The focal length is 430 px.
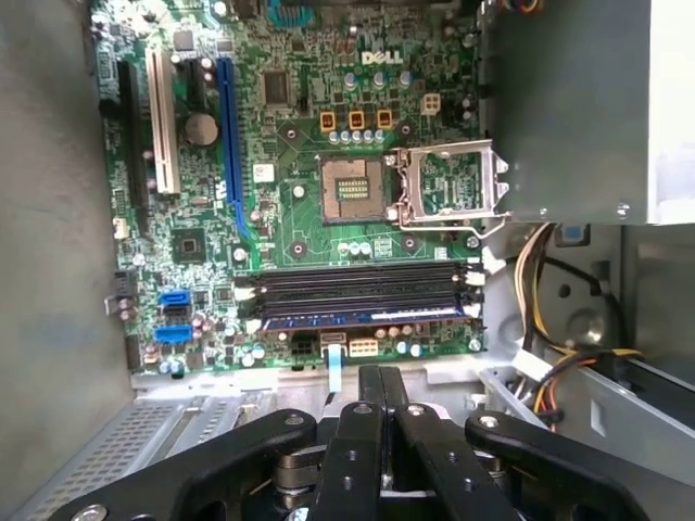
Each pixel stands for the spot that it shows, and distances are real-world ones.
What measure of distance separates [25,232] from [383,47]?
0.230 metres

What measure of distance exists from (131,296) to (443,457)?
0.253 meters

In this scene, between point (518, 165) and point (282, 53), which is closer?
point (518, 165)

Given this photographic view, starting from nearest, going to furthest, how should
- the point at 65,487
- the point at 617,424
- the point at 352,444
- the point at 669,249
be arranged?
the point at 352,444
the point at 65,487
the point at 617,424
the point at 669,249

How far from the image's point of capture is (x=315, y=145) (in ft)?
0.924

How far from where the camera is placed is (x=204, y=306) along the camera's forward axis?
0.289 m

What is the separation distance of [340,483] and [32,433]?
193 mm

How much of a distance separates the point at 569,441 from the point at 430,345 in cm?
20.3

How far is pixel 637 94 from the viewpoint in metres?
0.153

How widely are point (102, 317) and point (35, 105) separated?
0.123m

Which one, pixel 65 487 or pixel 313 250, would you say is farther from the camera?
pixel 313 250

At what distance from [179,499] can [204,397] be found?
237 millimetres

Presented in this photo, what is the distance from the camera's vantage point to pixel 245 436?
0.339 feet

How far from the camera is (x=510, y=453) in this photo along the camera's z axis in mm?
100

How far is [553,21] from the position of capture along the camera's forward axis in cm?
20.4

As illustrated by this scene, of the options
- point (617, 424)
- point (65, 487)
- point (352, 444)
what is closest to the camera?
point (352, 444)

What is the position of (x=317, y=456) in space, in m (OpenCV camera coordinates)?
(-0.008, 0.049, 0.109)

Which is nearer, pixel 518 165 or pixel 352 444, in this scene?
pixel 352 444

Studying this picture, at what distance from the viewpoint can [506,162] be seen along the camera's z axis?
0.266 metres

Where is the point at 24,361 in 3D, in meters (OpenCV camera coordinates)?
(-0.150, 0.045, 0.197)

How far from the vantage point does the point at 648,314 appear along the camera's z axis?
11.20 inches

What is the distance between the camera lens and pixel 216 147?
27.8cm

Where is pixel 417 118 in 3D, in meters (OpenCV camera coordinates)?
(0.046, -0.097, 0.283)
